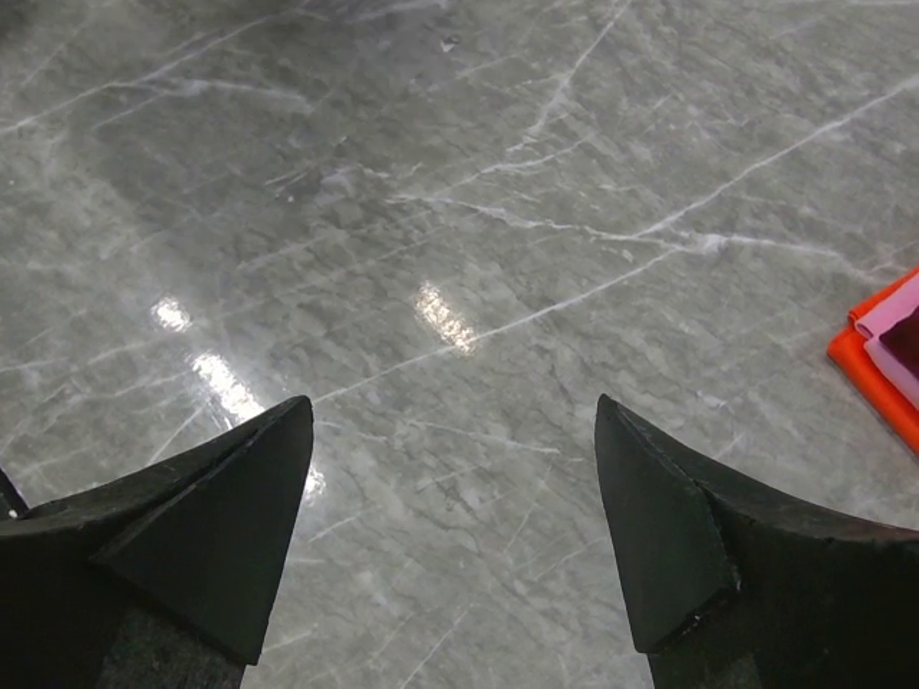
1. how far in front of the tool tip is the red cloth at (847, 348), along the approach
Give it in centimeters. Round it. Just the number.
13
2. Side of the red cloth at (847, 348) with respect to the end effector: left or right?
right
